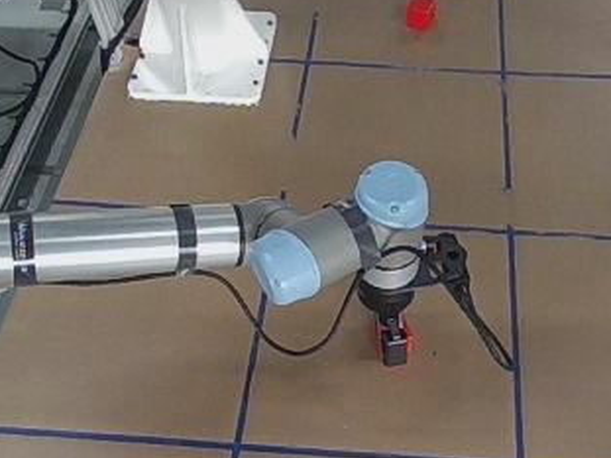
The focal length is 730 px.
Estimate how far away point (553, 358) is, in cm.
110.1
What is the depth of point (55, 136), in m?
2.496
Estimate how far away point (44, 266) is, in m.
0.741
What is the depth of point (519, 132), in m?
1.372
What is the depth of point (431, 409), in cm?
105.6
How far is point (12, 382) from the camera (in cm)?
107.7
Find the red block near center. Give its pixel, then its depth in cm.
(421, 10), 151.8 cm
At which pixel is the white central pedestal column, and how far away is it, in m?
(197, 44), 1.376 m
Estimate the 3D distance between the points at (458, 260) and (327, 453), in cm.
34.7
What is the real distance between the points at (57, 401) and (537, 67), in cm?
107.0
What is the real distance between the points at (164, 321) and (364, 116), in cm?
54.6
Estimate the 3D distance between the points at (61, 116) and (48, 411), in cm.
176.9
